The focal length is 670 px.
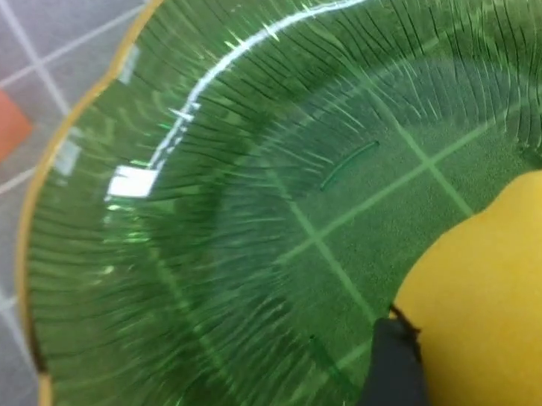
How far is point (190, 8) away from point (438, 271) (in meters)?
0.163

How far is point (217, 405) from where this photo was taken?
0.207 m

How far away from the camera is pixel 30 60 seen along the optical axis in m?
0.286

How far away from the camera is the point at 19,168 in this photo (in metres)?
0.262

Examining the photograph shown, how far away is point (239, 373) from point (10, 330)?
8.1 cm

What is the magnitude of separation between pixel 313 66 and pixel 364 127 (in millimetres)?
30

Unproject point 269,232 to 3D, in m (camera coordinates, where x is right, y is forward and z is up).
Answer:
(0.000, 0.238, -0.010)

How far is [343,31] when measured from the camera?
253mm

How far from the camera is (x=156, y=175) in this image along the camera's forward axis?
235 mm

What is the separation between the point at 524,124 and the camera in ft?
0.790

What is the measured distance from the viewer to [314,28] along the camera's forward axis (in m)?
0.252

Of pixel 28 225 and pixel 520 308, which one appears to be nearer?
pixel 520 308

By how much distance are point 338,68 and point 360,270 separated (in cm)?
8.0

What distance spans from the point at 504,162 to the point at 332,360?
0.094 meters

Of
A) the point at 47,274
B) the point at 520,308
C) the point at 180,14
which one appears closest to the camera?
the point at 520,308

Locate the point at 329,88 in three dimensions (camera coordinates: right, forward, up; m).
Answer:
(0.023, 0.258, 0.044)

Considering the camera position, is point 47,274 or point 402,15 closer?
point 47,274

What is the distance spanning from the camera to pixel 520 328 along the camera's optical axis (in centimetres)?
9.5

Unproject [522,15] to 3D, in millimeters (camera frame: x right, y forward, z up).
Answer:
(92, 242, 69)

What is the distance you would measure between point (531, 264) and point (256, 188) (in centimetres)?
15.4

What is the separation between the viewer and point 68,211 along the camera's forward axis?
0.218m

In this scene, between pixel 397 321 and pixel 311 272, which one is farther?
pixel 311 272

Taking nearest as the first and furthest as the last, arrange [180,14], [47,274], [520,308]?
1. [520,308]
2. [47,274]
3. [180,14]
